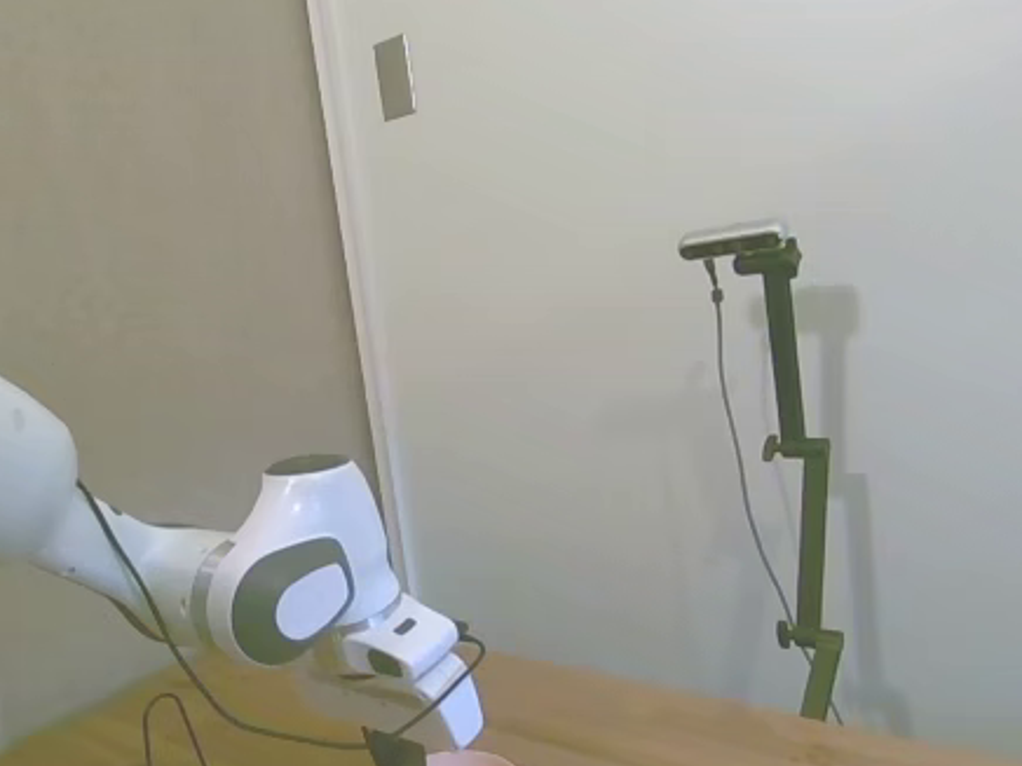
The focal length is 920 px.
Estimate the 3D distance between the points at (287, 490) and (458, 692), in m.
0.212
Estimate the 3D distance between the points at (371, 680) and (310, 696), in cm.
10.9
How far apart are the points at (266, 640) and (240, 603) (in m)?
0.033
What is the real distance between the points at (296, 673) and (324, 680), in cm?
3.5
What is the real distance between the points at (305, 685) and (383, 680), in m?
0.129
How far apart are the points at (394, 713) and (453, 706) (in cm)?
6.8
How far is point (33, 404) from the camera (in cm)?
52.4
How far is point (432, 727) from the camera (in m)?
0.756
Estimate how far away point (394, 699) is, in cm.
77.5
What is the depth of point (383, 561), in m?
0.747
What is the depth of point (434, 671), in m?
0.738
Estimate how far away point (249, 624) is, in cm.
64.6
